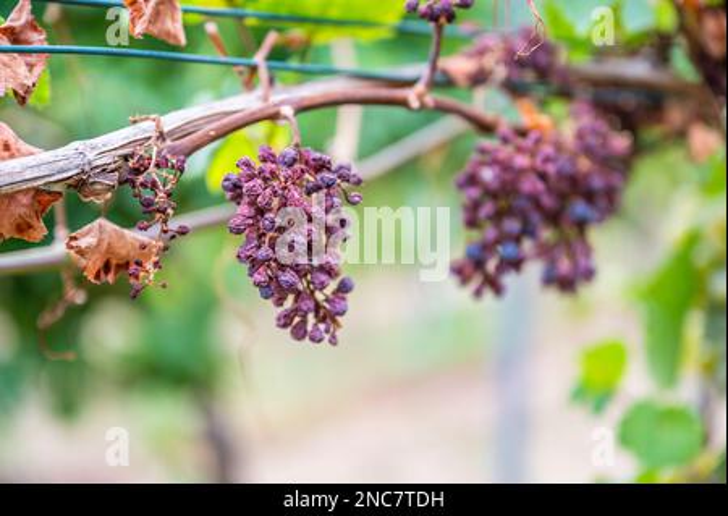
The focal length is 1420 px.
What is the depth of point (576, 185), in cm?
111.7
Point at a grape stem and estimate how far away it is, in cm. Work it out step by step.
Pixel: (324, 102)
Edges: (169, 144), (499, 118)
Span in pixels = √((499 - 169)² + (144 - 118)²) = 331 px
True span ≈ 22.7 cm
Depth = focal length · true span / span in pixels = 1420 · 22.7 / 331 = 97.4 cm
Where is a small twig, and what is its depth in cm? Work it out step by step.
Pixel: (431, 70)
Edges: (418, 109), (442, 21)
Span in pixels = √((442 - 418)² + (109 - 21)²) = 91 px
True span ≈ 6.5 cm
Depth = focal length · true span / span in pixels = 1420 · 6.5 / 91 = 101.4 cm
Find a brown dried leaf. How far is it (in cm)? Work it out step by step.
Pixel: (110, 251)
Edges: (67, 248), (160, 251)
Span in pixels = √((160 - 67)² + (251 - 248)²) = 93 px
True span ≈ 5.8 cm
Depth = focal length · true span / span in pixels = 1420 · 5.8 / 93 = 88.6 cm
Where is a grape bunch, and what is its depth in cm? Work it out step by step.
Pixel: (280, 235)
Edges: (280, 152), (316, 342)
Span in pixels = √((316 - 280)² + (342 - 152)²) = 193 px
True span ≈ 11.7 cm
Depth = focal length · true span / span in pixels = 1420 · 11.7 / 193 = 86.1 cm
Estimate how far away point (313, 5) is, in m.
1.118
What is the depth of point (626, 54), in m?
1.340
